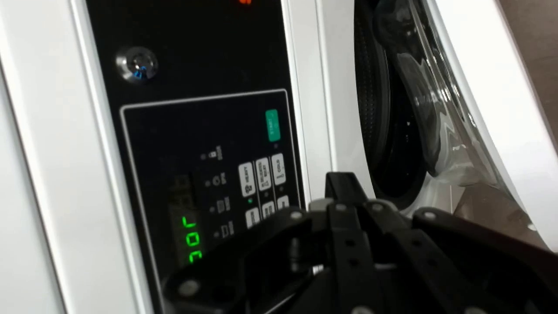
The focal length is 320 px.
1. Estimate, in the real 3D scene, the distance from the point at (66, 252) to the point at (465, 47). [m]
0.328
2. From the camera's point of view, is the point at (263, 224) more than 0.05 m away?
yep
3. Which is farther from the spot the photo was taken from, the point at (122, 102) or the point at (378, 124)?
point at (378, 124)
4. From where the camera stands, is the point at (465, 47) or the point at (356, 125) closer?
point at (465, 47)
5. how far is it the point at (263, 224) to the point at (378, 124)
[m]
0.665
